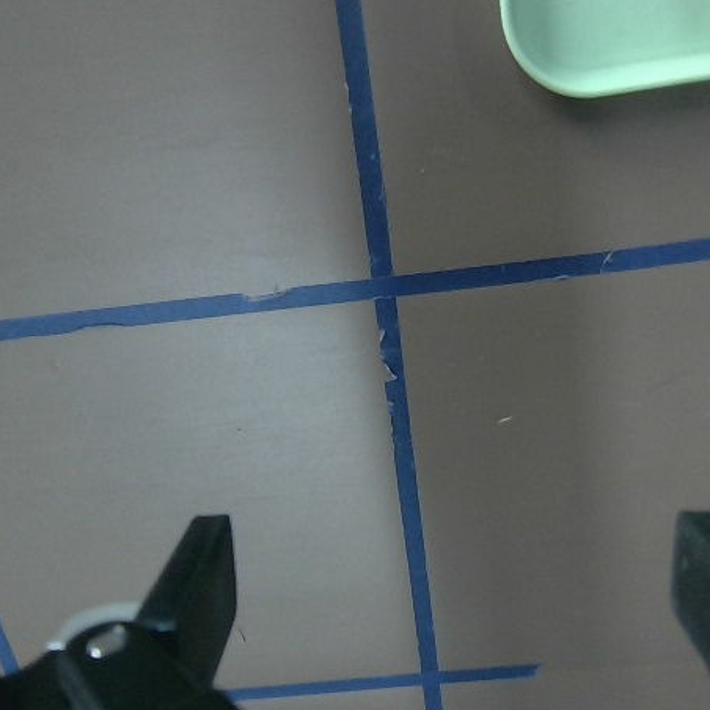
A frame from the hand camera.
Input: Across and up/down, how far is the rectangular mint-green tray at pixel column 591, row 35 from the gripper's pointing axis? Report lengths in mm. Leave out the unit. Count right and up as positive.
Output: (60, 133)
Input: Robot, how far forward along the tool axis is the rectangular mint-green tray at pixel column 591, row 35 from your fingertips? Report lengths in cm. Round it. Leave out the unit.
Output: 16
